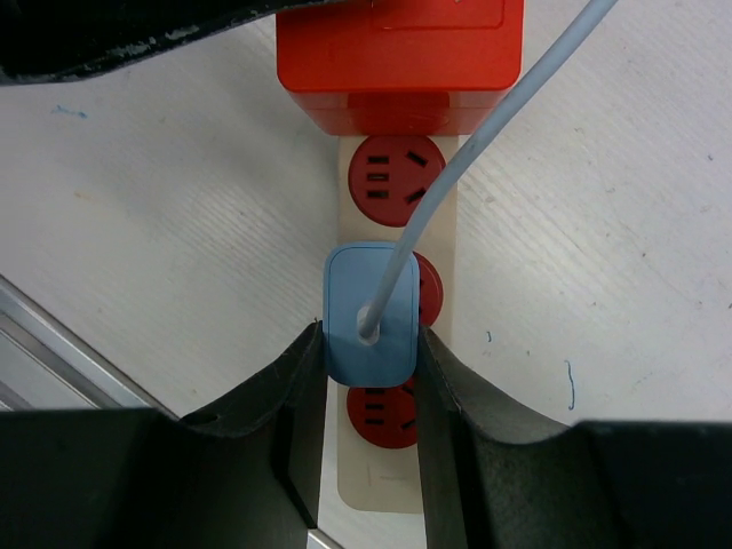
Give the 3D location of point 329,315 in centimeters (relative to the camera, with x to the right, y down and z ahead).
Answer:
(-1.3, 1.0, 13.3)

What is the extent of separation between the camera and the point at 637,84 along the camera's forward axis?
187 mm

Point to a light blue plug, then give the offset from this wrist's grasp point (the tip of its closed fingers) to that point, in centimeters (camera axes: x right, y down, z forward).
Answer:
(364, 301), offset (-0.2, -1.2, -1.8)

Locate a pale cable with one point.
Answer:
[495, 116]

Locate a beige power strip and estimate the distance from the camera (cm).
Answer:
[368, 486], 18.9 cm

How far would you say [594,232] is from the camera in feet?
0.64

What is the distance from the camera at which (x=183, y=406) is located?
0.21m

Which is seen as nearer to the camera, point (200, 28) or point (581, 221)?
point (200, 28)

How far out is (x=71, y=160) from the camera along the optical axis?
201 mm

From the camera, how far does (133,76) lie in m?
0.20

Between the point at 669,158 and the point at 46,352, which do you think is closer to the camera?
the point at 669,158

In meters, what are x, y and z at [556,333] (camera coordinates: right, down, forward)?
(0.082, 0.023, 0.203)

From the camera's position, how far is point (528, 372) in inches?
8.12

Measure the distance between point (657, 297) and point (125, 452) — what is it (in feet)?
0.72

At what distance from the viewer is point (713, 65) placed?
0.606 ft

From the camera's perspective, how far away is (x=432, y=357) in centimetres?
11.4

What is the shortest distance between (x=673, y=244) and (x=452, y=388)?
0.16m

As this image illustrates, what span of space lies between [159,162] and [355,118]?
0.11 meters

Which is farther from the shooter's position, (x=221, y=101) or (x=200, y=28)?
(x=221, y=101)

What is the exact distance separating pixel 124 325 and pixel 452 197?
6.37 inches
